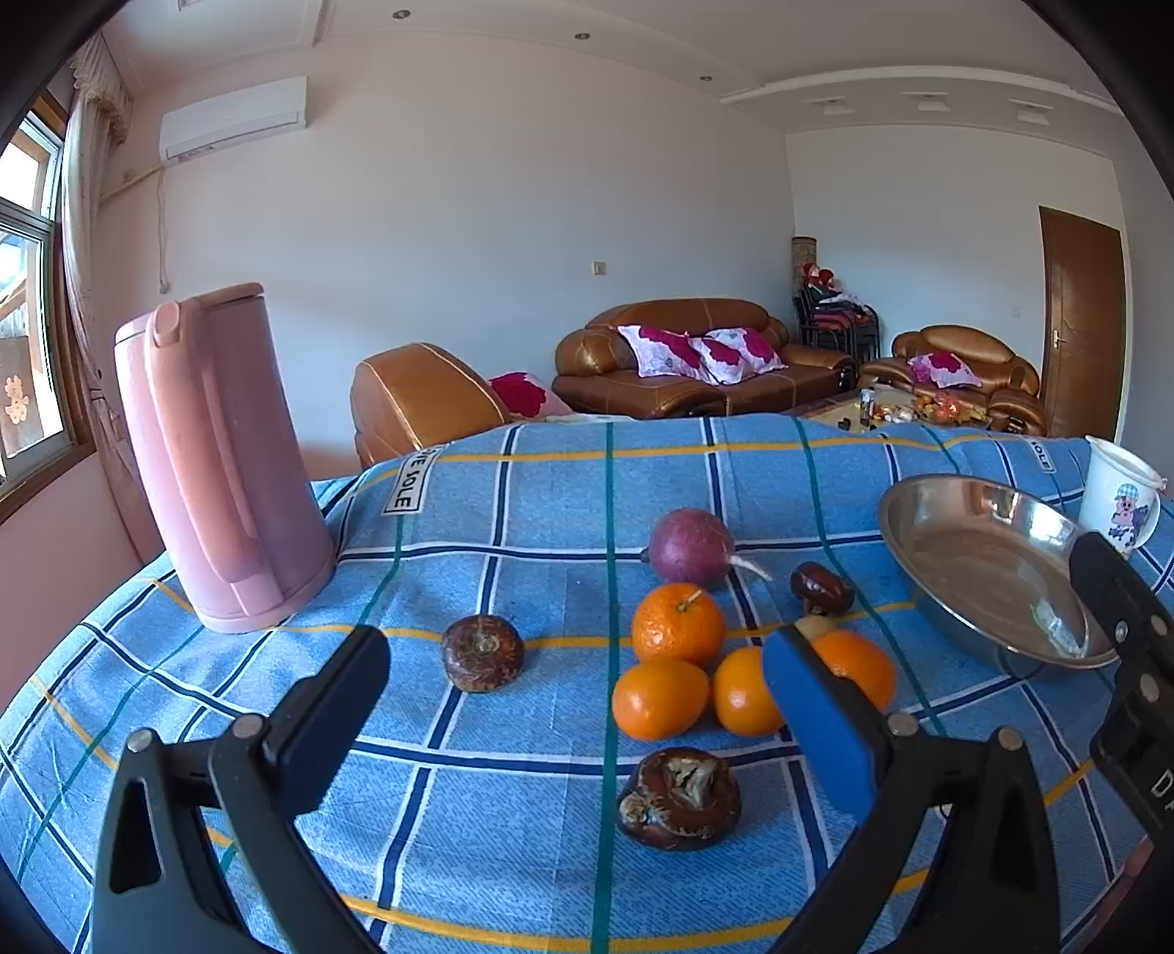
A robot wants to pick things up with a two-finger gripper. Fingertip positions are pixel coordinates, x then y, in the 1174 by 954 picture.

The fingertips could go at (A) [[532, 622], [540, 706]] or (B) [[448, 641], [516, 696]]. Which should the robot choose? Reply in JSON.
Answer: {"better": "B", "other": "slips"}

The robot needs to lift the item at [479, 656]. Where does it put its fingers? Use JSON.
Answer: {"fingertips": [[430, 663], [542, 663]]}

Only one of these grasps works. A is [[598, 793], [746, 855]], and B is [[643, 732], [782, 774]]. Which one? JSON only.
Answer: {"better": "A", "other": "slips"}

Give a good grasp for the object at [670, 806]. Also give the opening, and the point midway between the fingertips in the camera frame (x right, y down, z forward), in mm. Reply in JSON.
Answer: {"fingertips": [[590, 794], [767, 819]], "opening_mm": 68, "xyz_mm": [38, 113, 133]}

